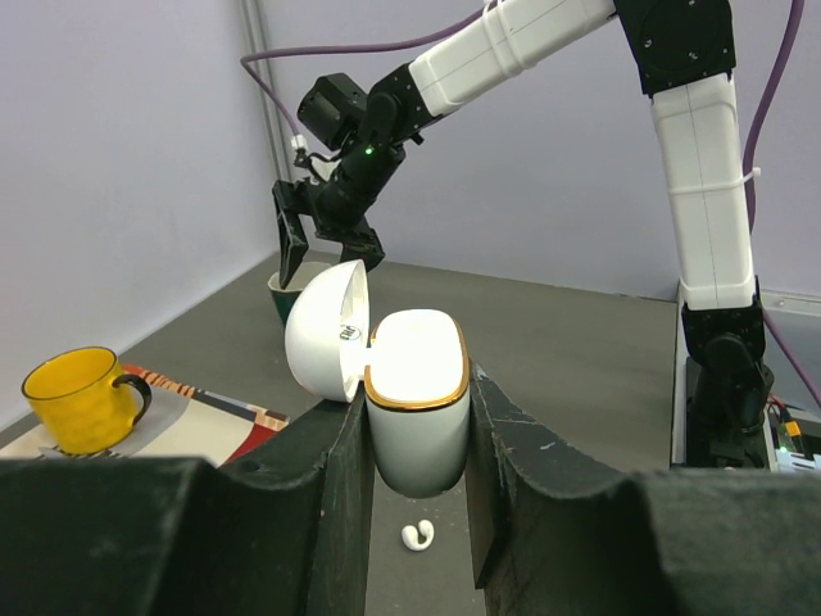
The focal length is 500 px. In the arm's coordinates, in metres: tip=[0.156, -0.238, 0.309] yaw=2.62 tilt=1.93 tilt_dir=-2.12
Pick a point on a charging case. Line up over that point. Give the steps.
Charging case: pixel (414, 368)
Spot straight below the gripper: (420, 373)
Error right in the picture ≈ 0.001 m
Error up in the picture ≈ -0.026 m
Picture right, in the arm's axes = (cos(yaw), sin(yaw)) = (cos(2.62), sin(2.62)) = (-0.867, 0.498)
Picture up, in the arm's axes = (-sin(yaw), cos(yaw)) = (-0.498, -0.867)
Move = error right * picture right + error up * picture up = 0.001 * (-0.867, 0.498) + (-0.026) * (-0.498, -0.867) = (0.012, 0.023) m
Goal = tip + move = (0.156, -0.238) + (0.012, 0.023) = (0.168, -0.215) m
Distance to move = sqrt(0.012^2 + 0.023^2) = 0.026 m
Lined up before moving (within 0.02 m)? 0.026 >= 0.02, so no
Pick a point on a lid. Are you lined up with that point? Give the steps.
Lid: pixel (329, 321)
Spot straight below the gripper: (420, 373)
Error right in the picture ≈ -0.018 m
Error up in the picture ≈ -0.023 m, ignoring height (the point only appears above the landing spot because of the viewpoint)
Picture right, in the arm's axes = (cos(yaw), sin(yaw)) = (cos(2.62), sin(2.62)) = (-0.867, 0.498)
Picture up, in the arm's axes = (-sin(yaw), cos(yaw)) = (-0.498, -0.867)
Move = error right * picture right + error up * picture up = -0.018 * (-0.867, 0.498) + (-0.023) * (-0.498, -0.867) = (0.027, 0.011) m
Goal = tip + move = (0.156, -0.238) + (0.027, 0.011) = (0.183, -0.227) m
Distance to move = sqrt(0.027^2 + 0.011^2) = 0.029 m
Lined up (within 0.02 m)? 0.029 >= 0.02, so no
